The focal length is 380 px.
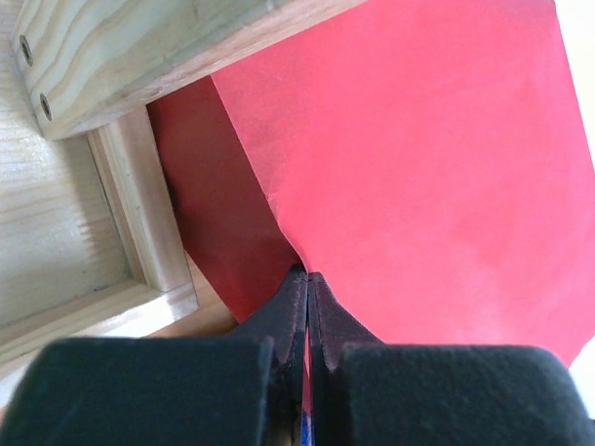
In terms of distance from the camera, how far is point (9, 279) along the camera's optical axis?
0.18 m

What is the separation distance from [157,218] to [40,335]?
0.07 meters

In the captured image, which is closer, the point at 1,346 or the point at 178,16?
the point at 178,16

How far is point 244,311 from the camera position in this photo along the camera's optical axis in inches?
7.22

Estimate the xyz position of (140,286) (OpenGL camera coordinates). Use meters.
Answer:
(-0.079, -0.032, -0.194)

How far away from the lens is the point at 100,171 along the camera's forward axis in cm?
19.3

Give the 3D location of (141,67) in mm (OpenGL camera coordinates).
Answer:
(-37, 37, -91)

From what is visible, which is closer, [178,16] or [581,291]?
[178,16]

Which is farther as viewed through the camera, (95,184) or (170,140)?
(95,184)

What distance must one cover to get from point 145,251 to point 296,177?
7.8 centimetres

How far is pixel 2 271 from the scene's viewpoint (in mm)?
177

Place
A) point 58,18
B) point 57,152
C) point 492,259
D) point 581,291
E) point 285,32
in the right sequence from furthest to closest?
1. point 581,291
2. point 492,259
3. point 57,152
4. point 58,18
5. point 285,32

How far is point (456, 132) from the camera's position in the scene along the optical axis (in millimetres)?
221

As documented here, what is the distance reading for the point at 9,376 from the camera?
140 millimetres

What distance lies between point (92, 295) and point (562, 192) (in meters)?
0.31

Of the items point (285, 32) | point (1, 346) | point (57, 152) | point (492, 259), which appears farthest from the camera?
point (492, 259)

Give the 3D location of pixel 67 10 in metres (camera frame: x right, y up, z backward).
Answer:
(-0.067, 0.062, -0.113)

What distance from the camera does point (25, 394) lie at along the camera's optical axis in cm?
3.2

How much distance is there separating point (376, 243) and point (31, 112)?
0.572 feet

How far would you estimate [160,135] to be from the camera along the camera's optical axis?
17.2cm

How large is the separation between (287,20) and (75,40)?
86 mm

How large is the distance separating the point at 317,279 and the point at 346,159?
7.6 cm

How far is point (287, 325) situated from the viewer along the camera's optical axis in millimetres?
87
